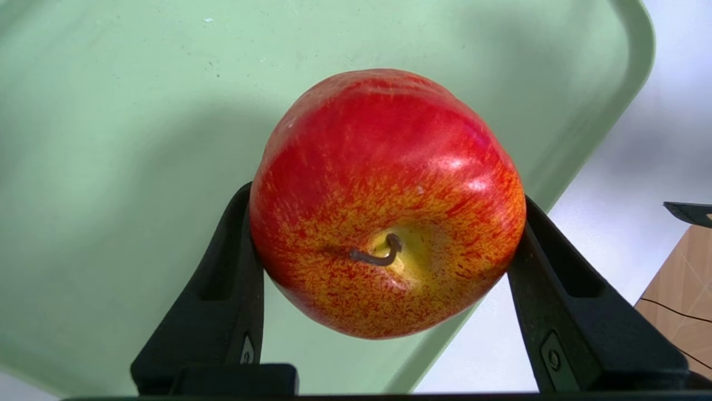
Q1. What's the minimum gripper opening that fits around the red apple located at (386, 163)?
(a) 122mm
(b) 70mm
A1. b

